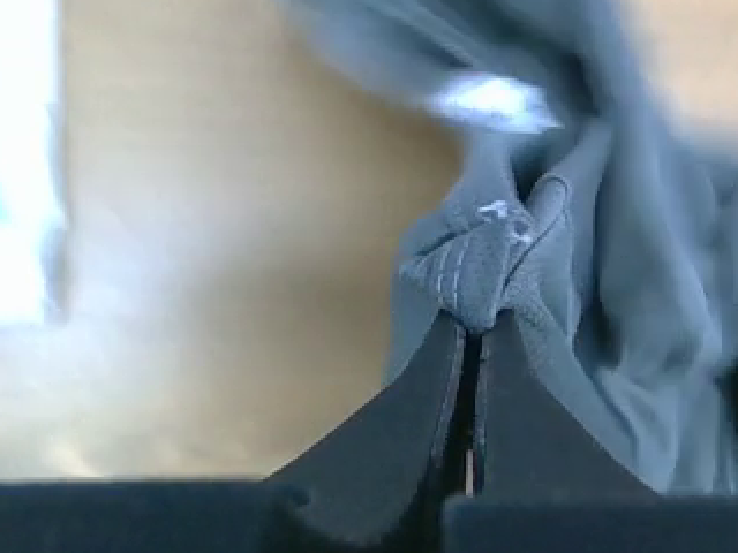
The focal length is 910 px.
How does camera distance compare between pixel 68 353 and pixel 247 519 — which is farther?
pixel 68 353

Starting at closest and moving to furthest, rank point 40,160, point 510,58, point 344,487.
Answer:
1. point 344,487
2. point 510,58
3. point 40,160

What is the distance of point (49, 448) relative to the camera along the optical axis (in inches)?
13.44

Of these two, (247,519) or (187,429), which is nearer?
(247,519)

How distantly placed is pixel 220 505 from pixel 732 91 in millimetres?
396

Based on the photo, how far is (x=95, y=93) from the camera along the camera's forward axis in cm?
34.6

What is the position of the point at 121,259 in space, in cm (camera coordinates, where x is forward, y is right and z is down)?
(34.6, -8.8, -0.7)

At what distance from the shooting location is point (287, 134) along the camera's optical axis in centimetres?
35.5

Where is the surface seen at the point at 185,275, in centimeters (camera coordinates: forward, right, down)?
(34.9, -6.6, -0.1)

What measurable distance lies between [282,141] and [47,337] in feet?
0.356

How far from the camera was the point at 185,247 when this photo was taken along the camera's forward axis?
1.145ft

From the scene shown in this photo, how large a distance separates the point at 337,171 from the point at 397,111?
3.4 centimetres

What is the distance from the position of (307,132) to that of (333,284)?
0.196ft

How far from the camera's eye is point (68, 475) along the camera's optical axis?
34.2 cm

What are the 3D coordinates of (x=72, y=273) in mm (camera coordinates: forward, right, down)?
(344, -104, -2)

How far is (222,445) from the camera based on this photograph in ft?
1.148

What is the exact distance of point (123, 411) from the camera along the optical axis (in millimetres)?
345

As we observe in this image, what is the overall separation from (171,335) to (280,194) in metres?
0.065

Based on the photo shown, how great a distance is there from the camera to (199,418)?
349 millimetres

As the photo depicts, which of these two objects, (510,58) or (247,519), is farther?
(510,58)

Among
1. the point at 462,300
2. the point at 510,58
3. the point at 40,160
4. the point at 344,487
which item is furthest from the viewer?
the point at 40,160

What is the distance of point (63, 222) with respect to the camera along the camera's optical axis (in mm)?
342

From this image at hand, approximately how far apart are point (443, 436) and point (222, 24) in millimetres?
290
